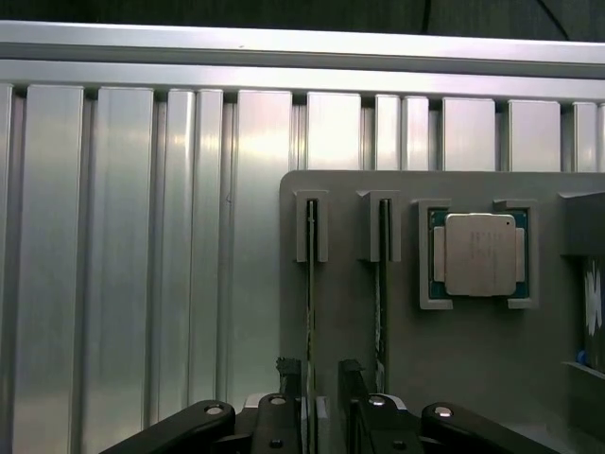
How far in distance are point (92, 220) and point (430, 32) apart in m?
1.187

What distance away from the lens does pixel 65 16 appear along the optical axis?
40.98 inches

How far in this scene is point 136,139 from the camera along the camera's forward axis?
21.1cm

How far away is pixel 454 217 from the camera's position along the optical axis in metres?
0.194

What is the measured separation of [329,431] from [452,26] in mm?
1249

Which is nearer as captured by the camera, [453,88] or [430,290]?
[430,290]

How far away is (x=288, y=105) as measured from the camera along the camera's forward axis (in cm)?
21.5

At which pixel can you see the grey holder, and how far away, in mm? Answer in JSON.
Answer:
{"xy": [345, 302], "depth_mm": 203}

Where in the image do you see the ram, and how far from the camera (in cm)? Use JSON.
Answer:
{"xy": [310, 285], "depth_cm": 18.4}

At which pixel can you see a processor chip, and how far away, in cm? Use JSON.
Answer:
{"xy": [480, 253], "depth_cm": 19.3}

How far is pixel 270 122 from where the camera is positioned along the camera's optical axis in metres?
0.214

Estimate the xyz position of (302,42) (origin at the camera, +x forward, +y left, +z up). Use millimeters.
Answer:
(216, -1, 111)

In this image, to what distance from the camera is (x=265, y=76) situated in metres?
0.215

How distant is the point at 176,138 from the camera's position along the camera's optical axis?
0.213 metres

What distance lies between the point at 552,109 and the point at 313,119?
5.64 inches

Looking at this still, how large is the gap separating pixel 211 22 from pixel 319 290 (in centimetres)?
110.5

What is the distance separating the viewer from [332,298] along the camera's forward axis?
20.3 centimetres

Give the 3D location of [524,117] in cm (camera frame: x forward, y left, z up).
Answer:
(21.9, -13.2, 6.7)
